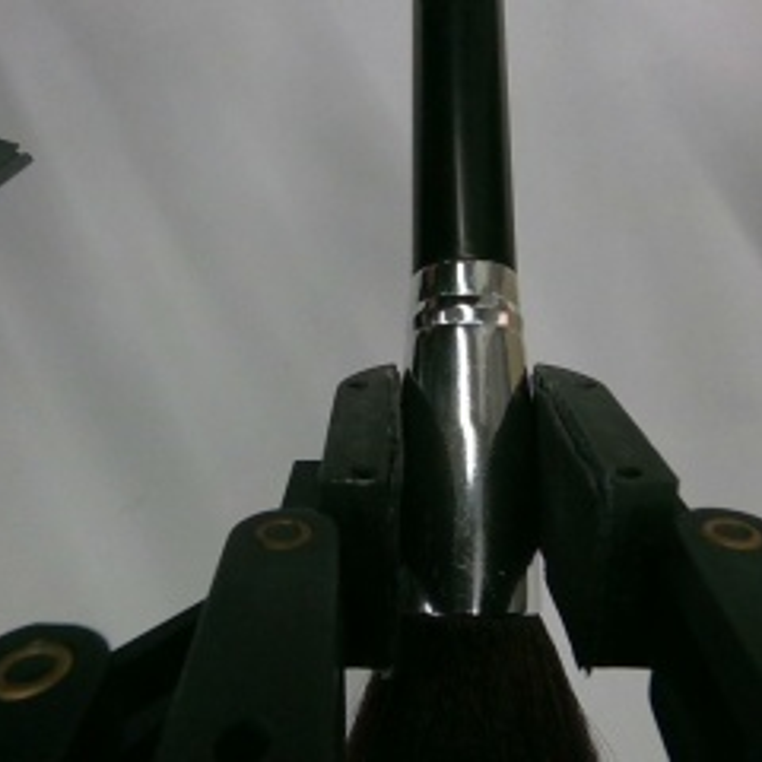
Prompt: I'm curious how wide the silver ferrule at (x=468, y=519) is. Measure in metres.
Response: Measured across, the silver ferrule at (x=468, y=519) comes to 0.015 metres.

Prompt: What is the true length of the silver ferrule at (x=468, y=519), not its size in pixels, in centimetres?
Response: At its longest, the silver ferrule at (x=468, y=519) measures roughly 4.1 centimetres.

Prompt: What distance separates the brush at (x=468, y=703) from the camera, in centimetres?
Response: The depth of the brush at (x=468, y=703) is 6.9 centimetres.

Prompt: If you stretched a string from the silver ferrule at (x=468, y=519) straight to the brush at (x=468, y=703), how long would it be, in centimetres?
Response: Between the silver ferrule at (x=468, y=519) and the brush at (x=468, y=703), the distance is 1.9 centimetres.

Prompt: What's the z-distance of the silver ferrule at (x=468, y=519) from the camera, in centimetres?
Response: The estimated depth of the silver ferrule at (x=468, y=519) from the camera is 7.9 centimetres.

